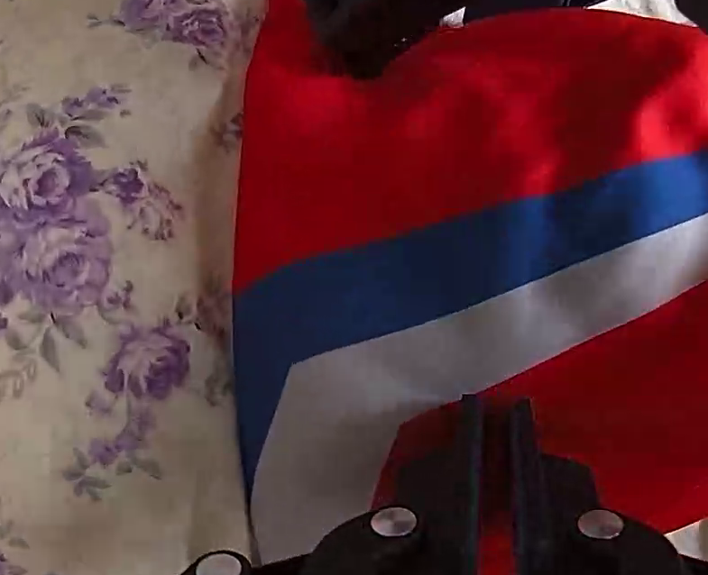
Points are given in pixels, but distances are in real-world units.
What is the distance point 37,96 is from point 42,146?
20 mm

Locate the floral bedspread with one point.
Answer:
(1, 139)

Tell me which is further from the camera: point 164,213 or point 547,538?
point 164,213

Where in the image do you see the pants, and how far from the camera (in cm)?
(497, 193), 12.5 cm

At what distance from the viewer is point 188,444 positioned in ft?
0.359

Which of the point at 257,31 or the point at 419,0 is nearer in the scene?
the point at 419,0

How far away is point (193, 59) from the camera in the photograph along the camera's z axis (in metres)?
0.156

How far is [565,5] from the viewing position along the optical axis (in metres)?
0.150

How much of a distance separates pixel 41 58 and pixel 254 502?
0.453 ft

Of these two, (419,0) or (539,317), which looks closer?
(419,0)

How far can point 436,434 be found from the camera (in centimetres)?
10.9

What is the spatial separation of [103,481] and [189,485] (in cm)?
1.9

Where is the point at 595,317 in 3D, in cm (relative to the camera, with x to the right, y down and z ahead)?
(5.4, 0.7, 11.6)

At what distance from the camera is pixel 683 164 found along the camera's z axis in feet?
0.401

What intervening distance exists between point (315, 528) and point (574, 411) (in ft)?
0.197

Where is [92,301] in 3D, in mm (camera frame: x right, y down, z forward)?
(-60, 3, 116)

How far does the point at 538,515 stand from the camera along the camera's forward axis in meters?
0.075

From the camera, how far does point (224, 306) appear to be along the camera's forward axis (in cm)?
12.7

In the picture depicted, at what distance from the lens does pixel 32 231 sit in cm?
11.8
